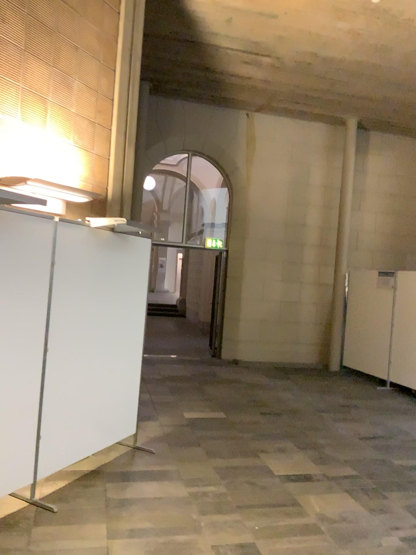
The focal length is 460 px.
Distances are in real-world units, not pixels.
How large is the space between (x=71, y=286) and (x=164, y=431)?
1.97 m

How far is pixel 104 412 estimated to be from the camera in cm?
381

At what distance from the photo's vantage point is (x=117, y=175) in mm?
4059

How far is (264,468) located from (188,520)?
105 centimetres

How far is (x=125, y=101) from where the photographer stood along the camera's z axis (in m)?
4.02

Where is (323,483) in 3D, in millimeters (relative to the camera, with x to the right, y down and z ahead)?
(927, 1698, 3680)

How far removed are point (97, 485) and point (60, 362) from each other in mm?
972

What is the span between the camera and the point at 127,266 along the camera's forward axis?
3.91 m

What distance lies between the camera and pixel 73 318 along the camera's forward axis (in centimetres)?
338

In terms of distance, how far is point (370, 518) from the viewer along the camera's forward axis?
3.22 metres

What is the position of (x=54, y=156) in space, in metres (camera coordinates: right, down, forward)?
(-1.13, -0.85, 3.40)

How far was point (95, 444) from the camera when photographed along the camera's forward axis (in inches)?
147

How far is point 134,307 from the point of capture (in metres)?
4.01

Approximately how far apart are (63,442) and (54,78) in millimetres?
2676

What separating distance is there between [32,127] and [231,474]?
305cm

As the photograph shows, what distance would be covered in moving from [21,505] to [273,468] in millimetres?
1980

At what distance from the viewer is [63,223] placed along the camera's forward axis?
3.24 metres

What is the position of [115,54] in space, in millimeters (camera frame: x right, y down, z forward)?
(-798, -1876, 3967)
